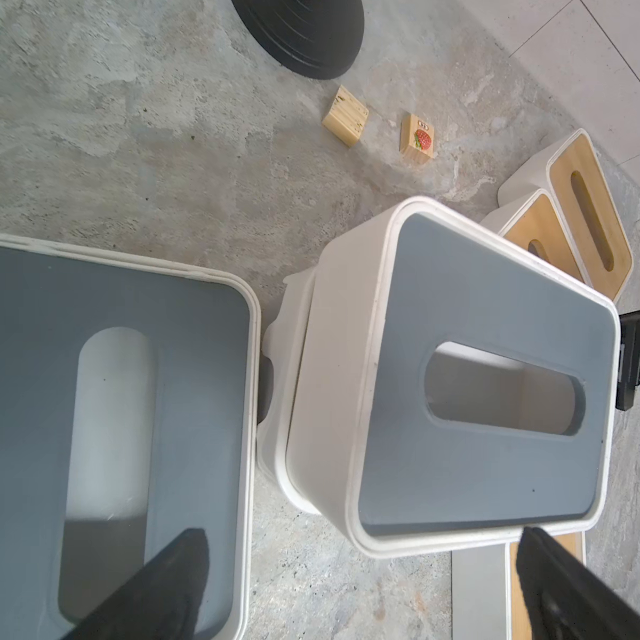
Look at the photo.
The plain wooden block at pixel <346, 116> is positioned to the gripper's left.
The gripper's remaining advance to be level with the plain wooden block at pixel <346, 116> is 26.5 centimetres.
